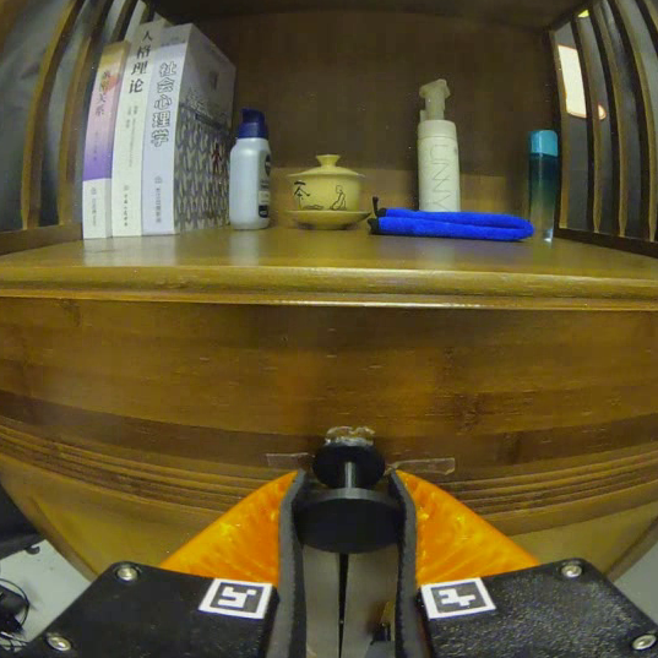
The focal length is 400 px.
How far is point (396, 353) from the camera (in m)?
0.13
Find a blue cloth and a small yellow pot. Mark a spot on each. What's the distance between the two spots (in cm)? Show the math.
Blue cloth: at (400, 222), depth ~ 34.6 cm
Small yellow pot: at (329, 185), depth ~ 40.2 cm
Offset across the image ~ 9.0 cm
Depth offset = 40.2 - 34.6 = 5.6 cm
Straight-line distance = sqrt(offset across the image**2 + depth offset**2) = sqrt(9.0**2 + 5.6**2) = 10.6 cm
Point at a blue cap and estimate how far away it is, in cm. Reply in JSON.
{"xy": [253, 121], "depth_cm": 37.7}
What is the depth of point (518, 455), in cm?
14.5
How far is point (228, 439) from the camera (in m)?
0.15
